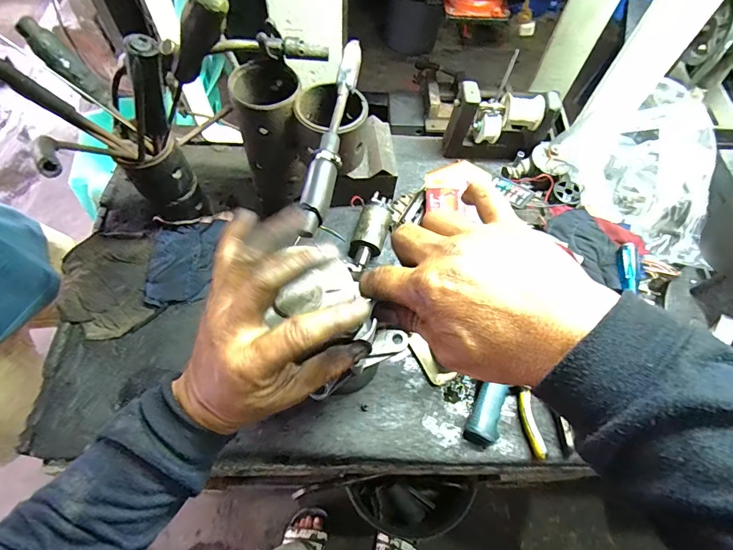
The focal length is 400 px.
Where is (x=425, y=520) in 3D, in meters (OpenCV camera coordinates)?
(0.149, 0.623, 1.012)

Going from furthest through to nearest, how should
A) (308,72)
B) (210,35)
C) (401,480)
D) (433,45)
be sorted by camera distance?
(433,45) > (401,480) > (308,72) > (210,35)

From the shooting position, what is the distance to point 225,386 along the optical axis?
24.4cm

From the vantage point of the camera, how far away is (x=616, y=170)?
0.701 metres

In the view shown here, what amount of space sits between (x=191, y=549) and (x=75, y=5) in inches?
83.88

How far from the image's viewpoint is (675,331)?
0.177 meters

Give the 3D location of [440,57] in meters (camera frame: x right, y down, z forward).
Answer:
(0.394, -1.161, 2.134)

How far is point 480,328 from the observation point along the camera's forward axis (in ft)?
0.687

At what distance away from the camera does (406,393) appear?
22.55 inches

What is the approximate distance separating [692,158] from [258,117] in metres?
0.645

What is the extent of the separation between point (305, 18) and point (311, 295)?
0.632m

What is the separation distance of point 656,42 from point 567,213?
375 millimetres

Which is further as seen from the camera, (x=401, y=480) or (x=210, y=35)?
(x=401, y=480)

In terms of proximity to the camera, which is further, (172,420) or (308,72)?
(308,72)

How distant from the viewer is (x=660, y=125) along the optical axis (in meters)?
0.642

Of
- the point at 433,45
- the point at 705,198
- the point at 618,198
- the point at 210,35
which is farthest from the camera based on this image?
the point at 433,45

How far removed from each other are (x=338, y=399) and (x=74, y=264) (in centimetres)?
45.1

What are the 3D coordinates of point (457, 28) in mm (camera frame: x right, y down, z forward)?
(530, -1438, 2327)

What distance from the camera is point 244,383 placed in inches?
9.40

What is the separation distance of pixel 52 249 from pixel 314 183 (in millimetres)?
600

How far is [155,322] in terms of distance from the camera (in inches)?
23.40

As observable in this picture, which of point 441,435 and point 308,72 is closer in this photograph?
point 441,435

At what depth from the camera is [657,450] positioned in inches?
6.46
